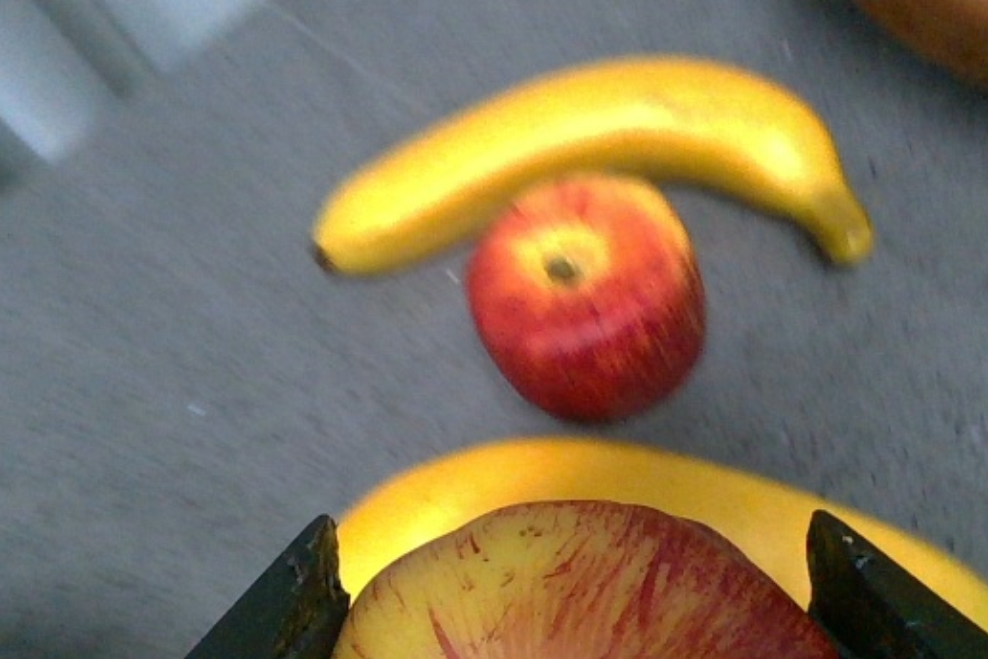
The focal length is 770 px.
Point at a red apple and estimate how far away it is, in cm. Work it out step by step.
Position in the image: (584, 278)
Opposite edges: (550, 183), (627, 413)
Span in the image = √((627 - 550)² + (413 - 183)²) = 243 px
True span ≈ 7.0 cm
Depth = focal length · true span / span in the image = 770 · 7.0 / 243 = 22.2 cm
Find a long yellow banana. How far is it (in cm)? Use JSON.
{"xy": [661, 115], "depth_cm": 25.5}
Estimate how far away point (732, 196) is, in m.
0.28
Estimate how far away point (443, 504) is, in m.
0.21
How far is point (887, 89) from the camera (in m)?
0.28
